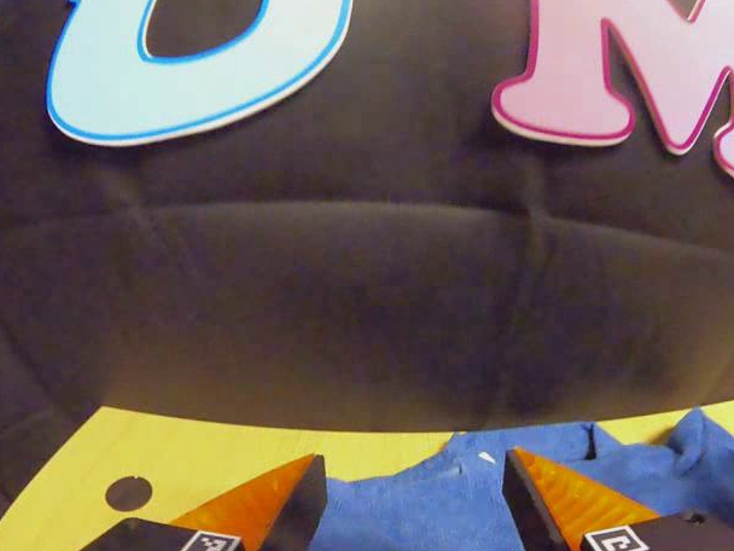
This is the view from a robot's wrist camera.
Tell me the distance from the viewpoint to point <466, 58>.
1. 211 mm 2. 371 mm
1
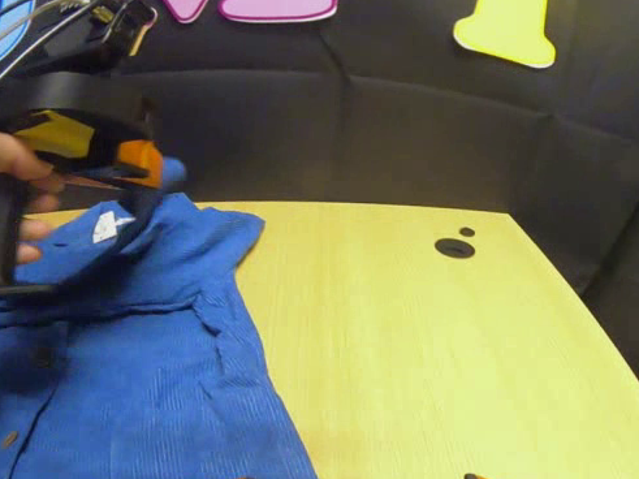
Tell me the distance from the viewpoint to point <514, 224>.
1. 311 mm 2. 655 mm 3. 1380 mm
2
